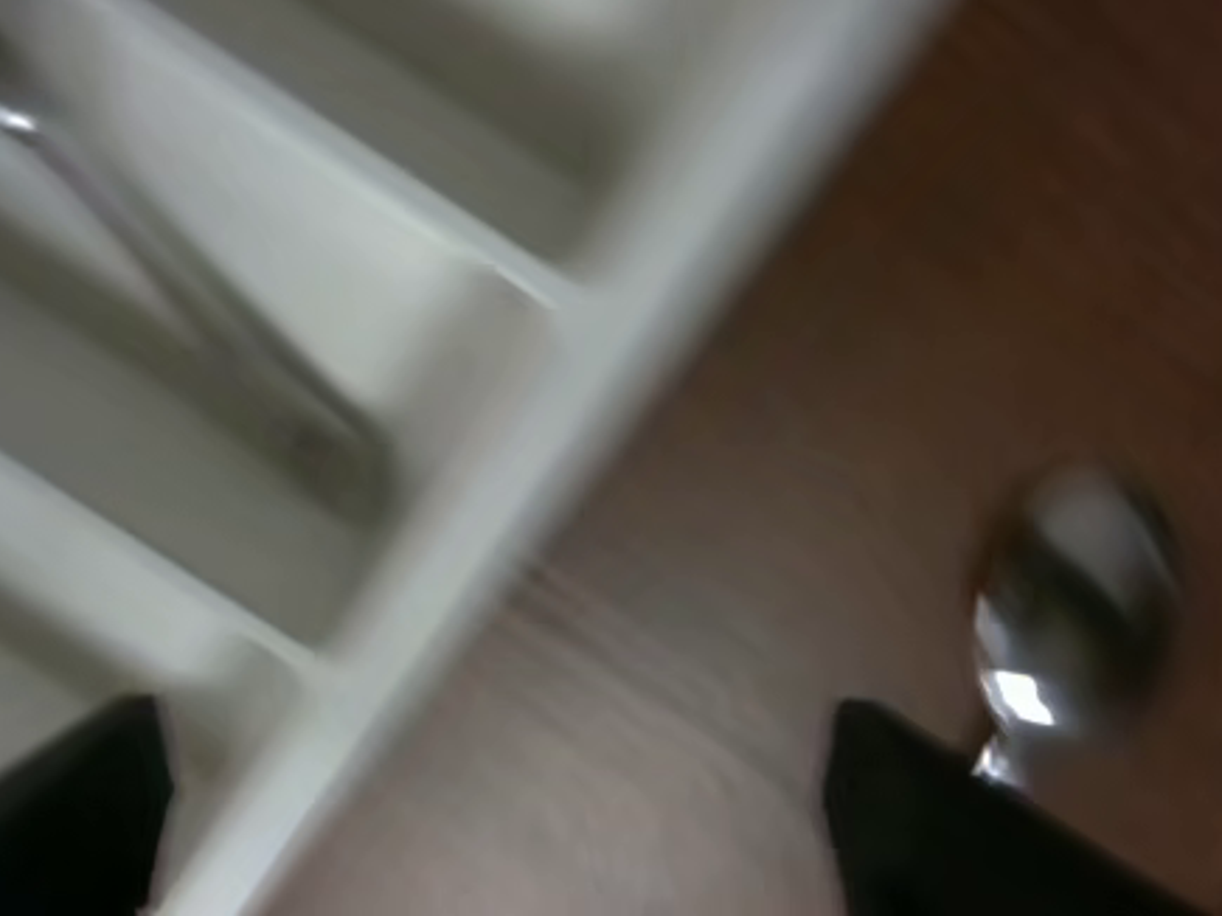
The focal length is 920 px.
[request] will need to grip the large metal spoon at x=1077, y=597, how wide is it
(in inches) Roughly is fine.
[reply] 2
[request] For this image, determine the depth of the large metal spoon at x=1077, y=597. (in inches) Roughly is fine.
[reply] 9
